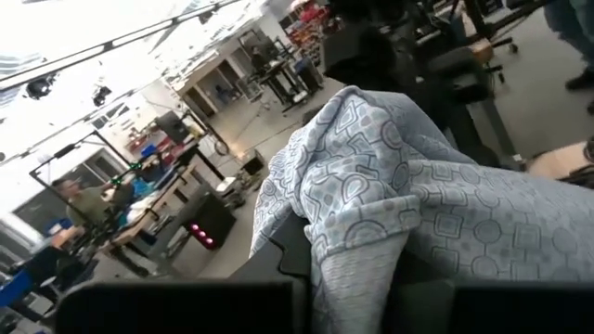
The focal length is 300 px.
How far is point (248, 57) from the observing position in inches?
189.93

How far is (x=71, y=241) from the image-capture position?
3.399 meters

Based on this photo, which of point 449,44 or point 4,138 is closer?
point 449,44

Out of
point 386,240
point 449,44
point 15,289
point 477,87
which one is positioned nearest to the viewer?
point 386,240

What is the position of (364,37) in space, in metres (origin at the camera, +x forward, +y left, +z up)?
(0.260, -0.056, 0.115)

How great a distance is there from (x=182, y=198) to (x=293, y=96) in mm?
2336

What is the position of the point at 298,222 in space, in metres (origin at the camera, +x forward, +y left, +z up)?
(0.086, 0.000, -0.015)

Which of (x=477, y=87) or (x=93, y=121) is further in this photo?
(x=93, y=121)

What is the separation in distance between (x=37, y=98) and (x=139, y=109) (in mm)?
1191

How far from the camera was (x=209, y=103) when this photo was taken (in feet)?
15.597

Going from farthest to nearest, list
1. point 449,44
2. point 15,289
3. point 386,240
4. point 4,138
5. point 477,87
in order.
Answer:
point 4,138
point 15,289
point 449,44
point 477,87
point 386,240

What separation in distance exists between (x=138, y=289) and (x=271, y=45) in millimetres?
5203

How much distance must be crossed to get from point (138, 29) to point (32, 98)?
1650 millimetres

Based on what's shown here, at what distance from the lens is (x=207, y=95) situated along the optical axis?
473.9 cm

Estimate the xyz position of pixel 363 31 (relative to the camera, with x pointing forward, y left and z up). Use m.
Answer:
(0.261, -0.056, 0.121)

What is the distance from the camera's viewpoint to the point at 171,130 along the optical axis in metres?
4.203

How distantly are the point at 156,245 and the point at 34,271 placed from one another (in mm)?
1523

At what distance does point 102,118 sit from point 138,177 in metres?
1.378

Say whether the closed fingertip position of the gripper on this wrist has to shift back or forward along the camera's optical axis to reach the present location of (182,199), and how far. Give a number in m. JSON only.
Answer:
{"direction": "forward", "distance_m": 3.384}

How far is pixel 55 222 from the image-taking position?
3.872m

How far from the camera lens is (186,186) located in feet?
11.545

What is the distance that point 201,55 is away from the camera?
470.7cm

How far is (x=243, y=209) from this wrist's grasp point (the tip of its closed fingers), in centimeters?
359.5

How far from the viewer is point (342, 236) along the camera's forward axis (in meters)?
0.066

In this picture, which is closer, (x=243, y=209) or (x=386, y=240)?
(x=386, y=240)

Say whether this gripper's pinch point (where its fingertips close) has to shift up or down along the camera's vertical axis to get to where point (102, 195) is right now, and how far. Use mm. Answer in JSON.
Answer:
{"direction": "down", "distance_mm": 277}

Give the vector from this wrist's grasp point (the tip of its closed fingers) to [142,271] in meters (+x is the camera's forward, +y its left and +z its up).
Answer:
(3.083, 1.688, -1.071)
